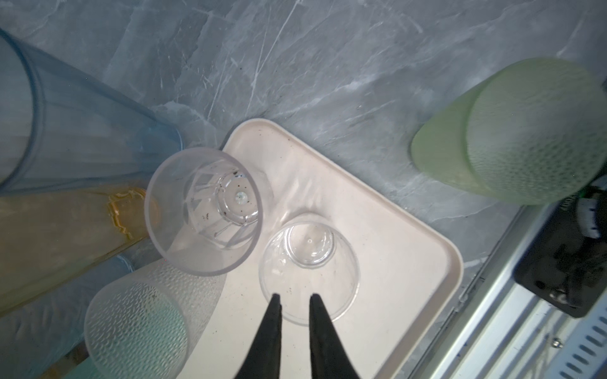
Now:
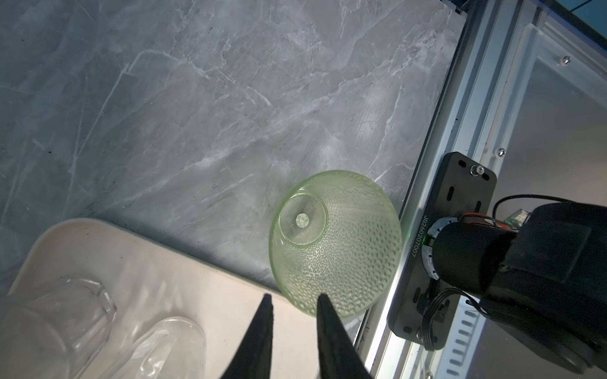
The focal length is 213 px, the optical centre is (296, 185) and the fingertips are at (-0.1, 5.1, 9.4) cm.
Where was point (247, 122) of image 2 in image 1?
[396, 49]
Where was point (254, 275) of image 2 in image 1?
[383, 194]
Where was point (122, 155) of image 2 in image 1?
[288, 75]
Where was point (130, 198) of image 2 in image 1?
[290, 111]
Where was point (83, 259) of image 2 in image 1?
[256, 153]
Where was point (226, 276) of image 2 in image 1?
[362, 188]
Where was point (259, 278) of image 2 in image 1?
[386, 198]
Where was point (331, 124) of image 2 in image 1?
[485, 54]
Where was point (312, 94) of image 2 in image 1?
[469, 21]
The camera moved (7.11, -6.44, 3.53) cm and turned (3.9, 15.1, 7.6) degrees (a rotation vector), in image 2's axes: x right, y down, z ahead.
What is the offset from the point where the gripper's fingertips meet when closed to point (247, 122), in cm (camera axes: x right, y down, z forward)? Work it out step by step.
Match in image 1: (396, 49)
Lens distortion: small
With the camera's turn undone = (396, 49) rotated by (-3.9, -15.1, -7.6) degrees = (316, 70)
Disparity in x = 316 - 247 = 69 px
Pixels from centre = 316 - 296 = 20 px
Depth = (focal length * move right - pixels from centre * move ahead) / disparity = (213 * 7.11 - 20 * 3.53) / 69 = (1514.43 - 70.6) / 69 = 1443.83 / 69 = 20.9 cm
Right of the camera: about -4.8 cm
Down from the camera: about -5.8 cm
Offset = (right, down, depth) - fingertips = (-4.8, -5.8, 20.9) - (-0.1, 5.1, 9.4) = (-4.7, -10.9, 11.5) cm
Is that point where the fingertips would close? no
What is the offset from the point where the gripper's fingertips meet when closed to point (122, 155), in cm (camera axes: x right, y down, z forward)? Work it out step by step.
Match in image 1: (288, 75)
Lens distortion: small
With the camera's turn undone = (288, 75) rotated by (-3.9, -15.1, -7.6) degrees = (217, 93)
Disparity in x = 217 - 122 = 95 px
Pixels from centre = 217 - 296 = -79 px
Depth = (focal length * move right - pixels from centre * move ahead) / disparity = (213 * 7.11 - (-79) * 3.53) / 95 = (1514.43 - (-278.87)) / 95 = 1793.3 / 95 = 18.9 cm
Right of the camera: about -15.5 cm
Down from the camera: about -2.5 cm
Offset = (right, down, depth) - fingertips = (-15.5, -2.5, 18.9) - (-0.1, 5.1, 9.4) = (-15.4, -7.6, 9.5) cm
Is that point where the fingertips would close? no
